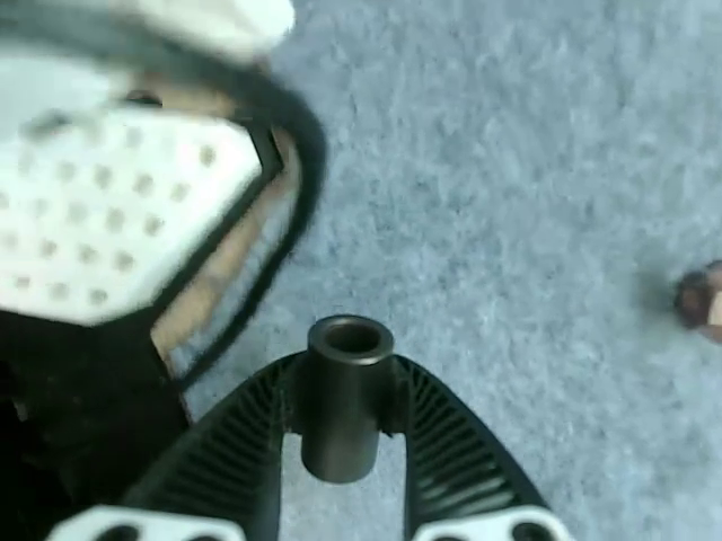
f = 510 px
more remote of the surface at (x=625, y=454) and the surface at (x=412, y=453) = The surface at (x=625, y=454)
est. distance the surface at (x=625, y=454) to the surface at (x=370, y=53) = 12.1 centimeters
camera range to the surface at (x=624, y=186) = 12.5 centimeters
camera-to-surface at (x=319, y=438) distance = 11.4 centimeters
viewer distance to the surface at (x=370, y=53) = 12.4 centimeters
